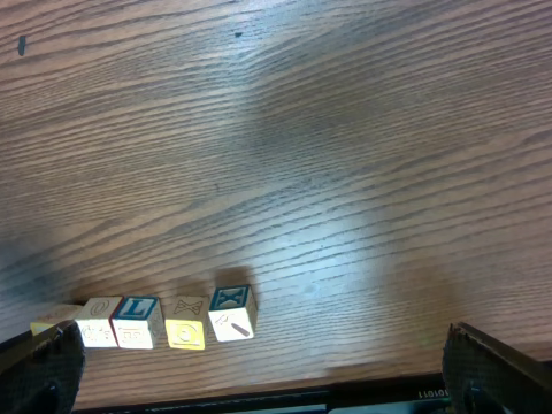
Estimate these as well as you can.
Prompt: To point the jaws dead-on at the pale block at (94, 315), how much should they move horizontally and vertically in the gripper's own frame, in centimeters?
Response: Shift 13.7cm to the left and 13.6cm down.

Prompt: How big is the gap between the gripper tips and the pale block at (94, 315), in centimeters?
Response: The pale block at (94, 315) is 25.4cm away.

